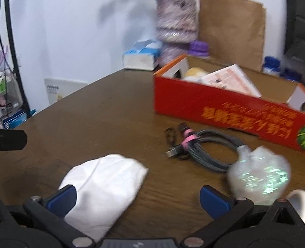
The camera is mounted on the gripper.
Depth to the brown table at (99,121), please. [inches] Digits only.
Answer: 12.7
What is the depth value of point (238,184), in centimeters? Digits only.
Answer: 15.7
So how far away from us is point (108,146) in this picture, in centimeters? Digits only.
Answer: 26.3
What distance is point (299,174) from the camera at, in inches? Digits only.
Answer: 8.4
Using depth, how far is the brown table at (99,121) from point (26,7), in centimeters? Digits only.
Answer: 121.5
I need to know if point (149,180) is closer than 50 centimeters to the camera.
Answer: Yep
